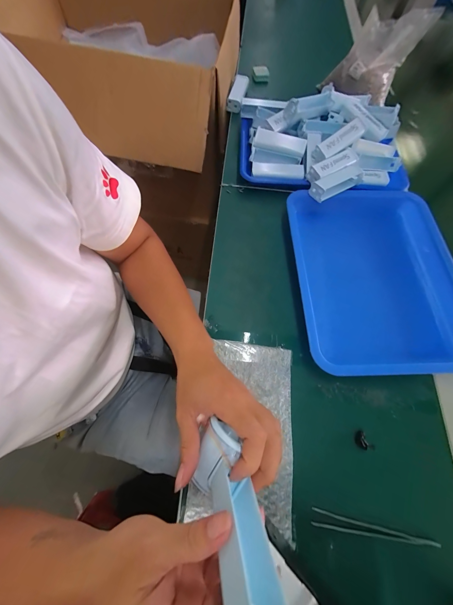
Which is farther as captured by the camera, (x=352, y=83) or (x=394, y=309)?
(x=352, y=83)

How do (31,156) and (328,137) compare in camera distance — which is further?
(328,137)

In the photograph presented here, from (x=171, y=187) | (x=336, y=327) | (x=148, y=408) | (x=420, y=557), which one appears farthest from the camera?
(x=171, y=187)

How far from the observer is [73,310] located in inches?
9.71

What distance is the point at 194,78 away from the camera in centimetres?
45.7

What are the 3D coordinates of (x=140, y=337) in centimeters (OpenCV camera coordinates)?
(-16.2, 6.5, 44.4)

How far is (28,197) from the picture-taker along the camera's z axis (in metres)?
0.183

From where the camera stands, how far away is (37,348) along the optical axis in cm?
22.5

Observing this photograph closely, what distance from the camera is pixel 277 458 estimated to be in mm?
208

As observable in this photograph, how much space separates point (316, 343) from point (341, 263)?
25.6 centimetres

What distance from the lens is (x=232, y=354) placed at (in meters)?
0.348

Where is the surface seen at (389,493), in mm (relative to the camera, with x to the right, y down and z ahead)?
(200, 234, 290)

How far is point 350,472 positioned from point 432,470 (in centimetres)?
10.6

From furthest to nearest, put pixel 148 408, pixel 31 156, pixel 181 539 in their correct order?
pixel 148 408 → pixel 31 156 → pixel 181 539

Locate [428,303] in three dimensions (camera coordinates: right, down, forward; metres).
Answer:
(0.345, 0.002, 0.405)

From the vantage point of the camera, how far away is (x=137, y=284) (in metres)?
0.335

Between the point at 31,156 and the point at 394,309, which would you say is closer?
the point at 31,156

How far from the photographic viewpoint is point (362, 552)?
0.863 feet

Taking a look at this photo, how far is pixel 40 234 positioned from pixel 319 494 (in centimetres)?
40.6

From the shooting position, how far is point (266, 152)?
47.0 cm

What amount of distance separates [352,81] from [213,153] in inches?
13.64

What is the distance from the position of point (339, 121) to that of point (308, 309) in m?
0.392

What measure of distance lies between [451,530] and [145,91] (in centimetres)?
82.4
